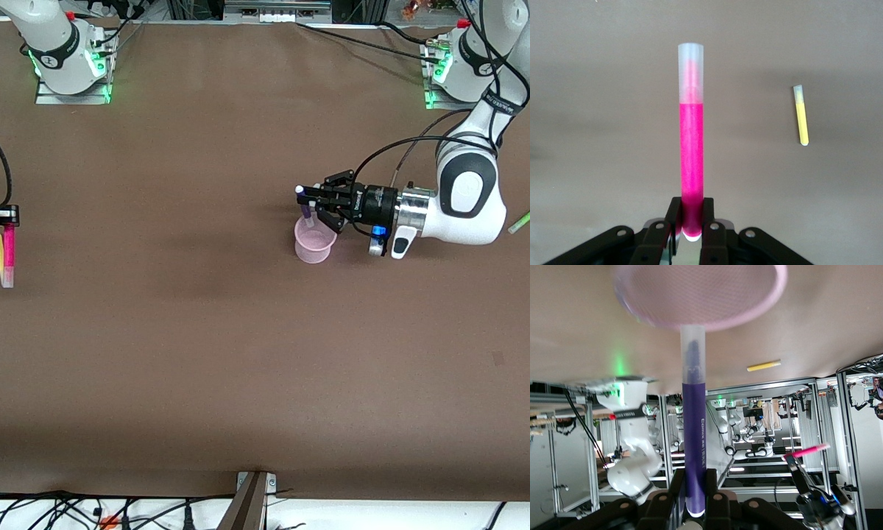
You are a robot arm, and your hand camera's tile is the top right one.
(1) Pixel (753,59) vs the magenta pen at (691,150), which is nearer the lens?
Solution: The magenta pen at (691,150) is closer.
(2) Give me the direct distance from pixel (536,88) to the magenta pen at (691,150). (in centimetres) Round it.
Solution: It comes to 47 cm.
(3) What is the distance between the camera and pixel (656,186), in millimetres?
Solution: 529 mm from the camera.
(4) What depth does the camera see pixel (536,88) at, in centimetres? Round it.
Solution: It's roughly 44 cm from the lens.
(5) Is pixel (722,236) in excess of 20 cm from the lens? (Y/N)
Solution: N.
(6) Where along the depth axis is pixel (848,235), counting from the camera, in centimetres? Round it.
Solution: I'd estimate 57 cm.
